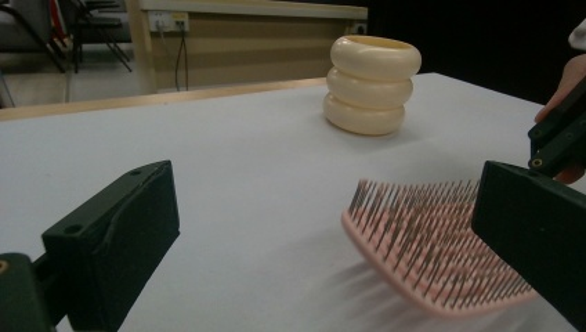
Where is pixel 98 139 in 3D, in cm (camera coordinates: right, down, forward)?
(-20.0, -2.8, 30.7)

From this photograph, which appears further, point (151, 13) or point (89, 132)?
point (151, 13)

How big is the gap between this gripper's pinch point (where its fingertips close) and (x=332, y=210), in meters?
0.132

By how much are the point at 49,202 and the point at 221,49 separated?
4.816ft

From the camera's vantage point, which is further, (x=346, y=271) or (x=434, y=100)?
(x=434, y=100)

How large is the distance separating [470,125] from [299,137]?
0.260 metres

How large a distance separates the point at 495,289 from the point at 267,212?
0.501 feet

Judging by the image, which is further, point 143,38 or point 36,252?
point 143,38

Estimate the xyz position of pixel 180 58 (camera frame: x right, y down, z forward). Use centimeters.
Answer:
(-54.9, -52.3, 145.3)

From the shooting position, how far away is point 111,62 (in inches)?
118.25

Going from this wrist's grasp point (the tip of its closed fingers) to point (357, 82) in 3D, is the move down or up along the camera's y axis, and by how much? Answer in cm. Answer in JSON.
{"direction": "up", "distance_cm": 10.0}

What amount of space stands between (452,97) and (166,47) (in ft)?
4.306

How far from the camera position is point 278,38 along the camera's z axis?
1.656 metres

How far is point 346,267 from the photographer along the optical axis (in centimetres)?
19.3

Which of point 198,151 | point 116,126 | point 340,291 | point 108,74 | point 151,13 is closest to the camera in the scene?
point 340,291

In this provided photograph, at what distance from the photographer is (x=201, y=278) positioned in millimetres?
176

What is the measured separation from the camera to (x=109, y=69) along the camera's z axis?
9.203 feet

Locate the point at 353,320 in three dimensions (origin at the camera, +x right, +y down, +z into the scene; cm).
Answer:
(3.3, 8.4, 16.2)

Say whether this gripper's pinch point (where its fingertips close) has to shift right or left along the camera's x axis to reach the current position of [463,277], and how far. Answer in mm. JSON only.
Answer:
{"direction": "right", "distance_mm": 88}

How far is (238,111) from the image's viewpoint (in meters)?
0.401

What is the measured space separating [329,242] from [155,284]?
112mm

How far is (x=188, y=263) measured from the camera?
7.29 inches

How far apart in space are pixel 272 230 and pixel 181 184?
93 millimetres

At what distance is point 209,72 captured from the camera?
5.118 feet

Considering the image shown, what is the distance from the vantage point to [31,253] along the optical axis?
0.591ft

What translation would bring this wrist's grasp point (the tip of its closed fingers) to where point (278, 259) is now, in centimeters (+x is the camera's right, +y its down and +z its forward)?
(-1.9, 5.3, 8.0)

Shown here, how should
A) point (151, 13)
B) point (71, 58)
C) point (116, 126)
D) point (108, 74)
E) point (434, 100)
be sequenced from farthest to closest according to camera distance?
1. point (71, 58)
2. point (108, 74)
3. point (151, 13)
4. point (434, 100)
5. point (116, 126)
